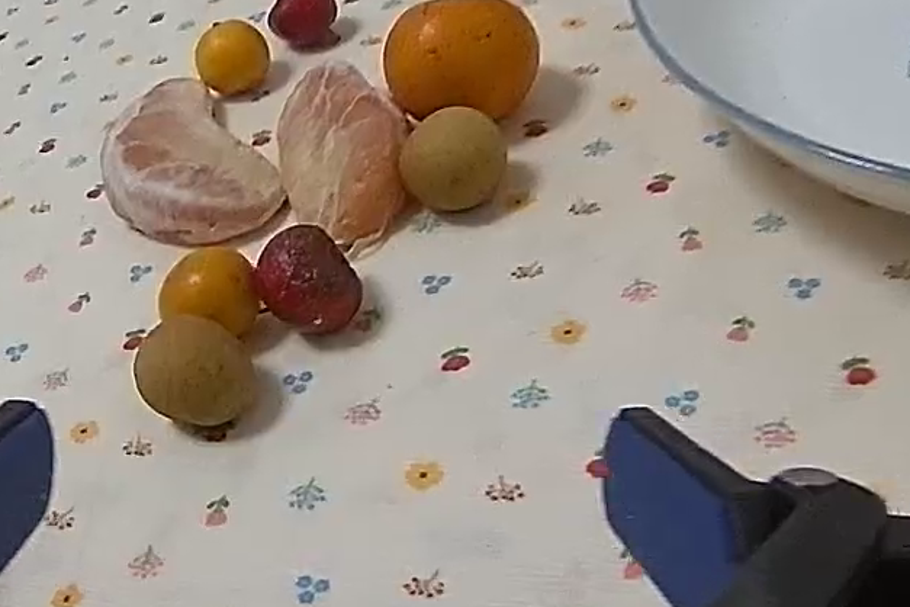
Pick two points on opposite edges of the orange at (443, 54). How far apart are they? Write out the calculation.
Actual size ≈ 4.3 cm
Edges: (384, 53), (539, 58)
Apparent size = √((539 − 384)² + (58 − 53)²) = 155 px
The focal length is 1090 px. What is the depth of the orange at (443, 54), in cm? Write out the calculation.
Depth = focal length × actual size / apparent size = 1090 × 4.3 / 155 = 30.2 cm
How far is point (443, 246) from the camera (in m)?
0.274
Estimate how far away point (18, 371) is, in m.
0.284
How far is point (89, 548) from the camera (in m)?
0.225
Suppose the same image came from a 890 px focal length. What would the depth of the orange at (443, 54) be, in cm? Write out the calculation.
Depth = focal length × actual size / apparent size = 890 × 4.3 / 155 = 24.7 cm
